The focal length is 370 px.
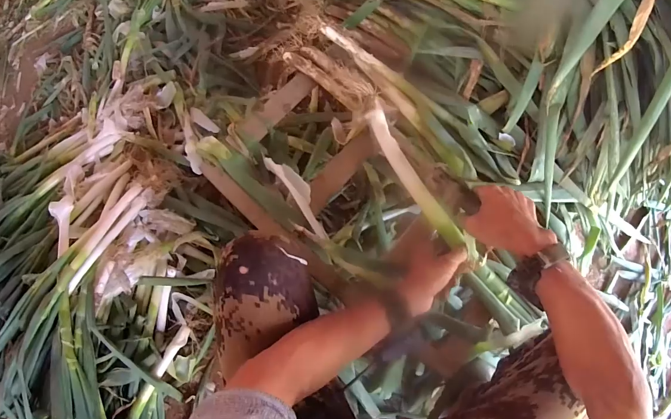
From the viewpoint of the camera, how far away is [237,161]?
2.008 feet

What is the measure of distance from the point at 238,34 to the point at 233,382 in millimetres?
1026

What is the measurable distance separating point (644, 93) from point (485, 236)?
367 mm

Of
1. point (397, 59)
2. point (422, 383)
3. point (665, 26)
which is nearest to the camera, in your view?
point (665, 26)

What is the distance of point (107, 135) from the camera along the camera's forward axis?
2.638ft

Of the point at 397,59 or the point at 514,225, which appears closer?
the point at 514,225

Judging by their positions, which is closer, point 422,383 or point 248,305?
point 248,305

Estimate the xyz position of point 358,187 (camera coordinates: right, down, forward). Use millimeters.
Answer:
(57, -56, 927)

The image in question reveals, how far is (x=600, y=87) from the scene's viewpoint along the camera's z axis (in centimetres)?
44.0

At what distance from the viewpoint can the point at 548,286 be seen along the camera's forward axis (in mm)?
352

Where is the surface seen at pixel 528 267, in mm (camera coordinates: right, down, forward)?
(220, 72, 380)

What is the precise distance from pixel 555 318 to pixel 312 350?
265 millimetres

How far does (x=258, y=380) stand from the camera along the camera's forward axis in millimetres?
331

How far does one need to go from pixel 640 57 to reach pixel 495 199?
33.6 centimetres

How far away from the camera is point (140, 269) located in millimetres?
784

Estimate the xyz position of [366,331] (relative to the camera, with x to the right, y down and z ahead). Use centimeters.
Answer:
(3.3, 14.6, 42.2)

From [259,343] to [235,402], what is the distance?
11.2 centimetres

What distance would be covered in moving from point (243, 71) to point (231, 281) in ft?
2.551

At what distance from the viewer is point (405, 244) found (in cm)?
57.7

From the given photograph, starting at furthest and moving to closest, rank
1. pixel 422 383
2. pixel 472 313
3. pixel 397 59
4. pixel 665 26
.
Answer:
pixel 422 383 > pixel 397 59 > pixel 472 313 > pixel 665 26

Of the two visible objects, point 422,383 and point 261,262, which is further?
point 422,383

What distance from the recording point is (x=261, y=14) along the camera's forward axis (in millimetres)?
1089

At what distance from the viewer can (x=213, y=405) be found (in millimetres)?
291
